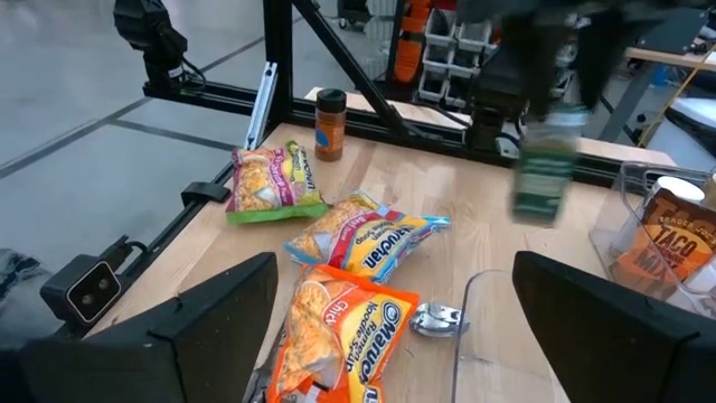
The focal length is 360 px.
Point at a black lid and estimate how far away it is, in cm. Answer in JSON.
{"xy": [331, 96], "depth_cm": 52.6}
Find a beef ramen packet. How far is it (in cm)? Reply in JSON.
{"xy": [274, 195], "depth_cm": 44.7}
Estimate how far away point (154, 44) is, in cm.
62.1
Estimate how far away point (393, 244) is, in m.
0.38
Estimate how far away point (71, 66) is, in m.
2.86
